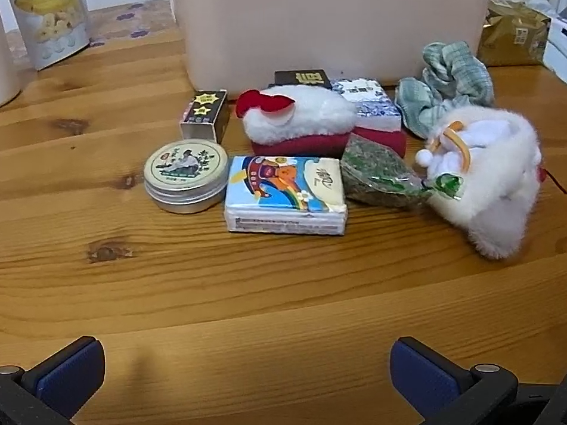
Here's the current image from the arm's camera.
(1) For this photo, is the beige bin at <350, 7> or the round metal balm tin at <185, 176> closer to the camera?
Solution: The round metal balm tin.
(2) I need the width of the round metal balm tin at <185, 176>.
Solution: Approx. 1.9 inches.
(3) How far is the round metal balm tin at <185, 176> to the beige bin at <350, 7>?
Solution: Approx. 7.2 inches.
